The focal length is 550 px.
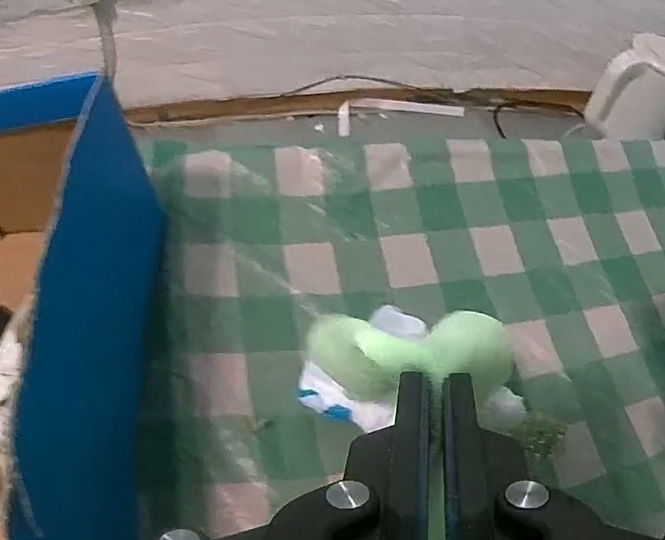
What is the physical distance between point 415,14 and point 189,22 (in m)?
0.369

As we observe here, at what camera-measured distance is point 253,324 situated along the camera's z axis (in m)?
0.292

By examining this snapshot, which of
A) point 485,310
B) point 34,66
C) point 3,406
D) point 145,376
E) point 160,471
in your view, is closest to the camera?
point 3,406

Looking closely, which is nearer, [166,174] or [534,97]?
[166,174]

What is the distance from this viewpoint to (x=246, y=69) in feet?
2.876

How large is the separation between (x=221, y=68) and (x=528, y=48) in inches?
21.30

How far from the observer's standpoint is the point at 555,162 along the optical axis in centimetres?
36.6

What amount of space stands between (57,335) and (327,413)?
5.48 inches

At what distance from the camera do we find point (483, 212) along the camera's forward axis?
1.146 feet

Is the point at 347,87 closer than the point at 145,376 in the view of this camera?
No

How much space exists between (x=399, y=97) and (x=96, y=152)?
2.650 ft

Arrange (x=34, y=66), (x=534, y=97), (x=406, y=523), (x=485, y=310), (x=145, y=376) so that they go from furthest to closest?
1. (x=534, y=97)
2. (x=34, y=66)
3. (x=485, y=310)
4. (x=145, y=376)
5. (x=406, y=523)

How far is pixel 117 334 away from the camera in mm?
234

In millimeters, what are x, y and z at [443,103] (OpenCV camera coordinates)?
(199, -309, 957)

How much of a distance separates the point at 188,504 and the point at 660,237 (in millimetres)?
360

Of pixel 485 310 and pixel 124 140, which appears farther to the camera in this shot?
pixel 485 310

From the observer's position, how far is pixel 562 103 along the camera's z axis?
971 millimetres

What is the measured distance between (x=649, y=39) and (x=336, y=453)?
838 millimetres

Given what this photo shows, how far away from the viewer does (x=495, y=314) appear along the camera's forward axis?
0.315 m

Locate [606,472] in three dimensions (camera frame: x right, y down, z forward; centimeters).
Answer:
(14.7, 11.5, 25.9)

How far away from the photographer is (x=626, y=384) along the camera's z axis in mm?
291

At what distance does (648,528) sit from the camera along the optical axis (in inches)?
9.30

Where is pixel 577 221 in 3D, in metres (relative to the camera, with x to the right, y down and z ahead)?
(0.171, -0.033, 0.353)
